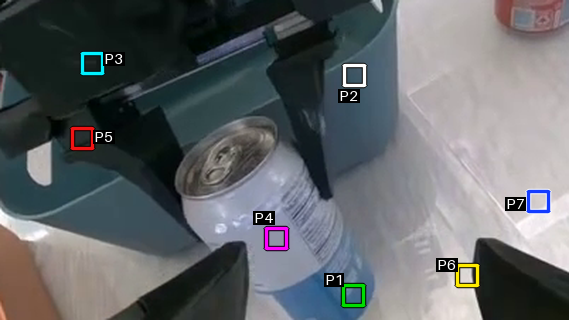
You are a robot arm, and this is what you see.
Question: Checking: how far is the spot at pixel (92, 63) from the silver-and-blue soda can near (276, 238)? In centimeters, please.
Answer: approximately 10.5 centimeters

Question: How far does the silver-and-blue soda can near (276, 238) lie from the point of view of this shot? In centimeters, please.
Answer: approximately 21.0 centimeters

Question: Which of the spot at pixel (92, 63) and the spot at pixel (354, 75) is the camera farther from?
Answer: the spot at pixel (354, 75)

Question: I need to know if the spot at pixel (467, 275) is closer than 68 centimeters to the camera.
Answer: yep

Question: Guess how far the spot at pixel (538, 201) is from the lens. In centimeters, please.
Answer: approximately 29.3 centimeters

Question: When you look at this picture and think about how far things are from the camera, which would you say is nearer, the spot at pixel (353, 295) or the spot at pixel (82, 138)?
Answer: the spot at pixel (82, 138)

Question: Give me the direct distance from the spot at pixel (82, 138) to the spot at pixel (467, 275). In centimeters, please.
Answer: approximately 23.5 centimeters

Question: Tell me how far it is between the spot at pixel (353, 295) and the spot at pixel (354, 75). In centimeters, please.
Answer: approximately 12.5 centimeters

